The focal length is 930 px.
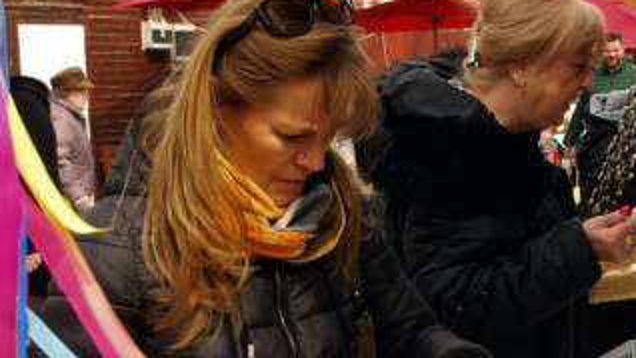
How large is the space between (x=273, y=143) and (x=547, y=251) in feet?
3.00

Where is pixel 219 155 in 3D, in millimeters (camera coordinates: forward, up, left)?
(1582, 40, 166)

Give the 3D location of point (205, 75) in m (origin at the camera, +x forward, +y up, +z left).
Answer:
(1.59, 0.18, 0.19)

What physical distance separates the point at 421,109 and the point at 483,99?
194mm

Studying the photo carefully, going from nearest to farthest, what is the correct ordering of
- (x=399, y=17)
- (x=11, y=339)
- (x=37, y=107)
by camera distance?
(x=11, y=339) < (x=37, y=107) < (x=399, y=17)

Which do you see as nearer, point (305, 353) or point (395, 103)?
point (305, 353)

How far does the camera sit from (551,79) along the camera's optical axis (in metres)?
2.35

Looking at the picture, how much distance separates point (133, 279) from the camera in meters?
1.54

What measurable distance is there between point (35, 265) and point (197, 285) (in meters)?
2.46

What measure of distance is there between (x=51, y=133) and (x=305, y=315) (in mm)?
3207

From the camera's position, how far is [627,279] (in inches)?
117

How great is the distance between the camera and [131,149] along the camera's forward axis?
1.70 m

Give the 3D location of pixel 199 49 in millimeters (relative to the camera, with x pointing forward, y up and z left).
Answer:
(1628, 224, 205)

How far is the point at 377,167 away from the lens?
93.4 inches

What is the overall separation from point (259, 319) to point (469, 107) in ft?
3.09

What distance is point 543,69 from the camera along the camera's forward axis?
2.34 metres

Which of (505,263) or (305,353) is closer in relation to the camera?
(305,353)

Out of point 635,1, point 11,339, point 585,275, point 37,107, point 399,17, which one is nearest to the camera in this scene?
point 11,339

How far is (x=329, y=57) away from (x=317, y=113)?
0.33ft

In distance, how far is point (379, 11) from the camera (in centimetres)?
853

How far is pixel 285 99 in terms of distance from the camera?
63.8 inches

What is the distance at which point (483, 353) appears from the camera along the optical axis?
6.11 feet

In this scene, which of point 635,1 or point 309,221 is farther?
point 635,1
